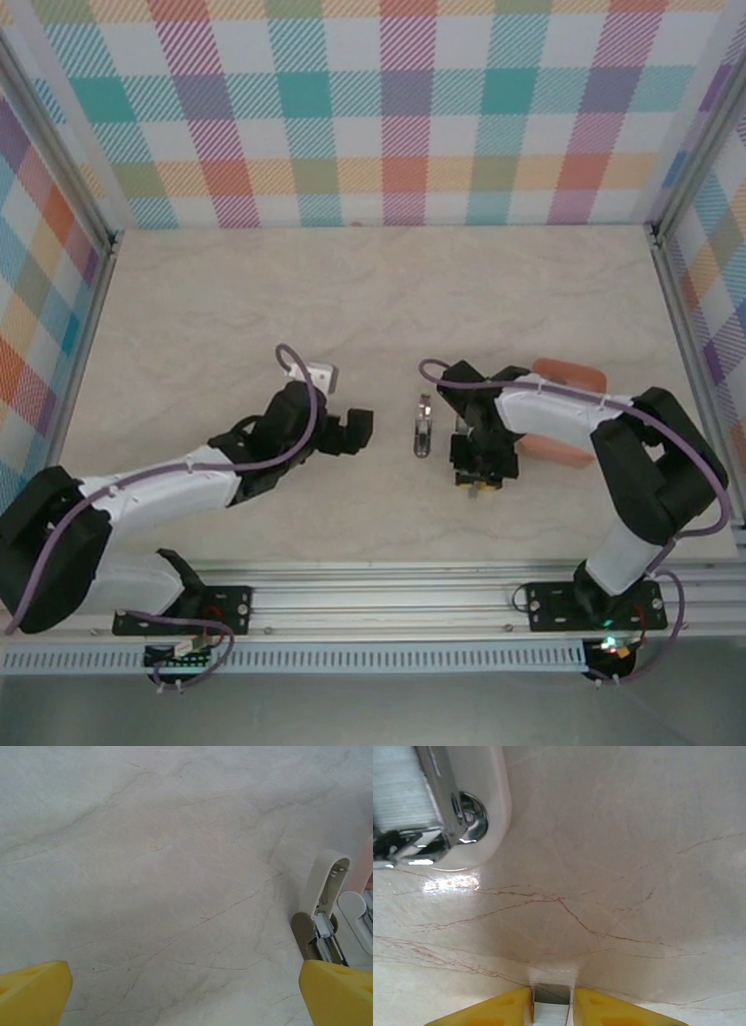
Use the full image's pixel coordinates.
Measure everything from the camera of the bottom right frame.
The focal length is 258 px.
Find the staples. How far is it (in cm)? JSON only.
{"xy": [551, 1025], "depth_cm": 9.6}
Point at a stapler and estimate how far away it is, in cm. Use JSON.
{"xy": [425, 805], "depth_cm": 3.9}
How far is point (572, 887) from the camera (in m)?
0.067
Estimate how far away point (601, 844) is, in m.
0.061
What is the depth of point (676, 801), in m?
0.054
